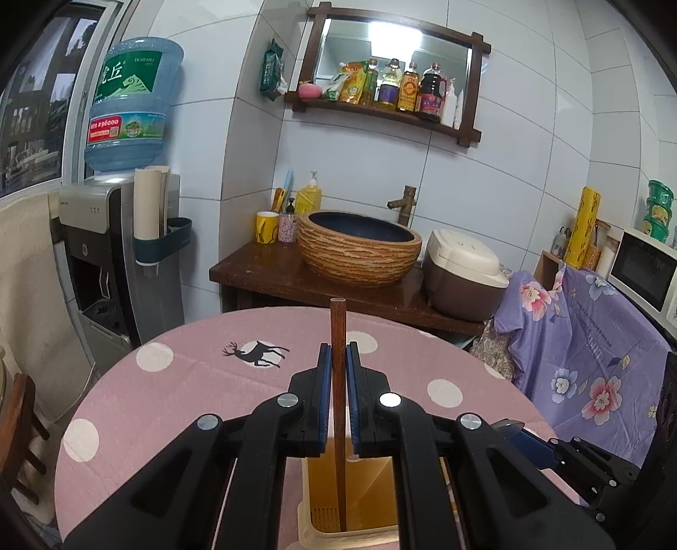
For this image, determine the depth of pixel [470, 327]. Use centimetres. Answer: 63.7 centimetres
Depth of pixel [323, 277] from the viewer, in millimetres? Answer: 730 millimetres
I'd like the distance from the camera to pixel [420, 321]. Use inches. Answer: 25.4 inches
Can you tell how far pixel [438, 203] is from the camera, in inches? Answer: 37.8 inches
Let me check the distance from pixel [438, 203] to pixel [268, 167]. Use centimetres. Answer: 68.6 centimetres
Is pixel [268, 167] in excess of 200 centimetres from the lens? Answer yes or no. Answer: No
